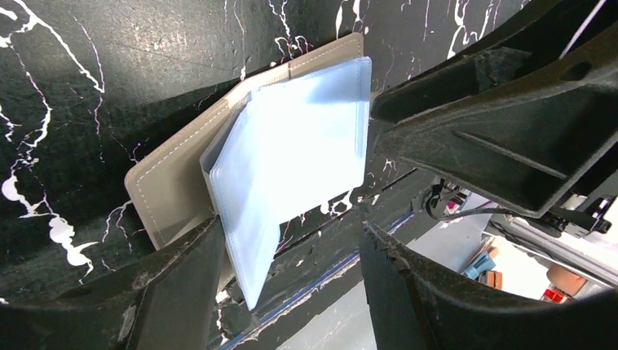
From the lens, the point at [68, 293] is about 74 mm away.
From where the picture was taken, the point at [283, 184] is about 213 mm away.
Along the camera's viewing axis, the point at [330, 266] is 333 mm out.
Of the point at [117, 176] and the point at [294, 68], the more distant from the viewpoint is the point at [294, 68].
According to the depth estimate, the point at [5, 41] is 102 mm from the camera.
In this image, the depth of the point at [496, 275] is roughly 822 mm.
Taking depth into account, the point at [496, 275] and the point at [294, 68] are 826 mm apart.
